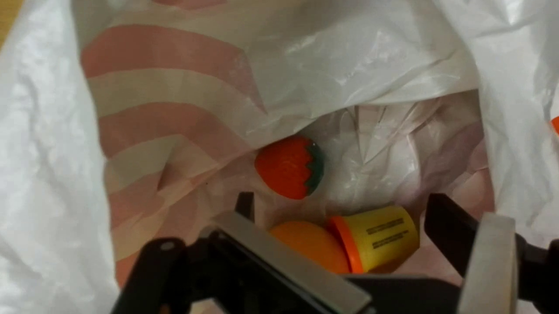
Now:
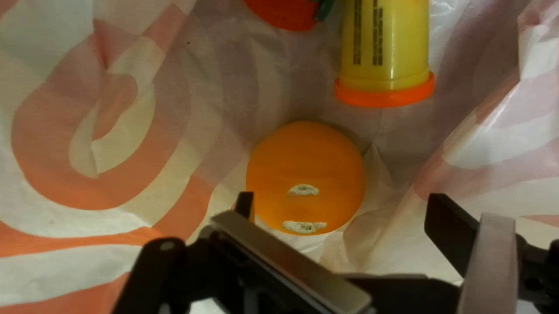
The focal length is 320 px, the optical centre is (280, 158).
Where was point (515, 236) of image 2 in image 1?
on the gripper
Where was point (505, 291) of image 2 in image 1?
on the gripper
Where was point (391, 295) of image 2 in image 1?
on the gripper
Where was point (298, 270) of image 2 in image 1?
on the gripper
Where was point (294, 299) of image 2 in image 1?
on the gripper
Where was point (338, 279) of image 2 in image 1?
on the gripper
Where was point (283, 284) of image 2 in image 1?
on the gripper
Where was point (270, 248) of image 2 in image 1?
on the gripper
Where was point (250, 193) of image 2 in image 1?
on the gripper
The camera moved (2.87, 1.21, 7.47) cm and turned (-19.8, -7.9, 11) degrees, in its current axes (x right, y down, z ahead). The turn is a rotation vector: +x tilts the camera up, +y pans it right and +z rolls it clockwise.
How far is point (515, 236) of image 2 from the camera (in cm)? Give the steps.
Match in image 1: it moves with the camera, so can't triangulate
Estimated depth ~ 11.4 cm
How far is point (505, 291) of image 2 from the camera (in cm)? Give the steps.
Match in image 1: it moves with the camera, so can't triangulate
Estimated depth ~ 8.0 cm
